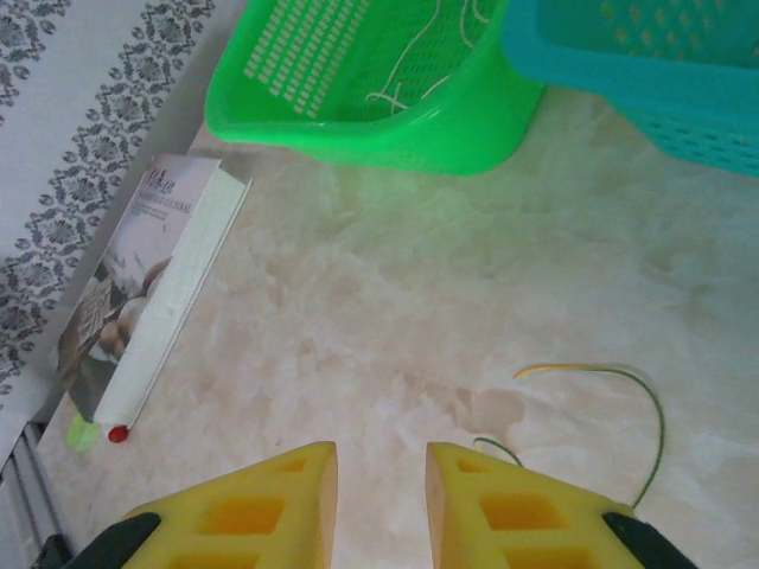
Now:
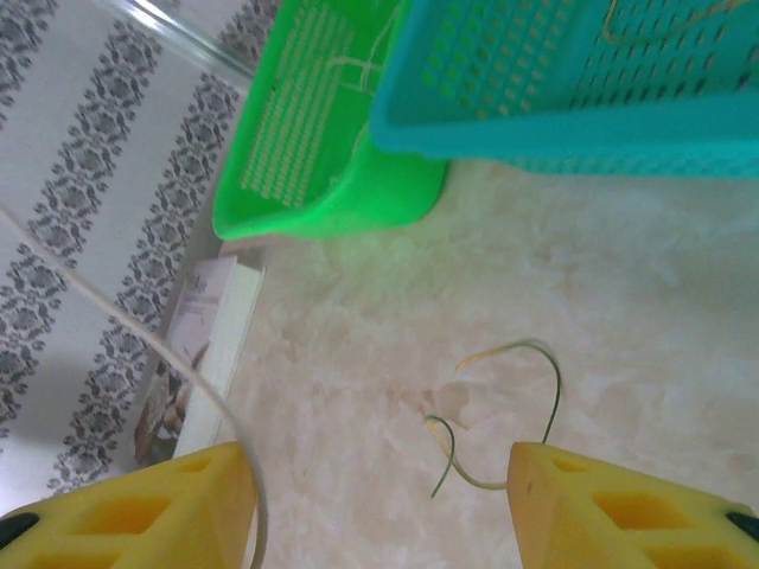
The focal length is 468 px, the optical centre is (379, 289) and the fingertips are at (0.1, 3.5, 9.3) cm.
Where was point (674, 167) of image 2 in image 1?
out of view
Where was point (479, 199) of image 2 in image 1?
[573, 168]
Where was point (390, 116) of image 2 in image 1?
[538, 26]
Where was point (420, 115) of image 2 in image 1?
[571, 35]
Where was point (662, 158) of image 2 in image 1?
out of view
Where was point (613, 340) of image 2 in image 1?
[751, 398]
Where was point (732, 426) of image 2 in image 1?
out of view
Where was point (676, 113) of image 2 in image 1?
out of view
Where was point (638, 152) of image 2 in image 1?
out of view
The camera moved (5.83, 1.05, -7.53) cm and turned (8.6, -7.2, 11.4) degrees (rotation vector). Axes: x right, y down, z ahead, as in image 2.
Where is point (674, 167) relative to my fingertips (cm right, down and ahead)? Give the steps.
In image 1: out of view, so can't triangulate
Depth: about 20.8 cm
Right of the camera: about 13.3 cm
Down from the camera: about -5.5 cm
Offset = (right, down, depth) - fingertips = (13.3, -5.5, 20.8) - (0.1, 3.5, 9.3) = (13.2, -9.0, 11.5) cm
Is that point where the fingertips would close? no
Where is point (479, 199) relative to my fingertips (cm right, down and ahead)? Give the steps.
In image 1: (573, 168)
Lens distortion: small
Without the rotation = (573, 168) rotated by (-8.6, 7.2, -11.4) degrees = (615, 193)
Shift in x = 615 - 479 = 136 px
Pixels from centre = 615 - 379 = 236 px
Depth = (focal length * move right - pixels from centre * move ahead) / shift = (468 * 5.83 - 236 * (-7.53)) / 136 = (2728.44 - (-1777.08)) / 136 = 4505.52 / 136 = 33.1 cm
Right of the camera = (x - centre x) * depth / focal length = (479 - 379) * 33.1 / 468 = 7.1 cm
Down from the camera = (y - centre y) * depth / focal length = (199 - 289) * 33.1 / 468 = -6.4 cm
Offset = (right, down, depth) - fingertips = (7.1, -6.4, 33.1) - (0.1, 3.5, 9.3) = (7.0, -9.9, 23.8) cm
Is that point where the fingertips would close? no
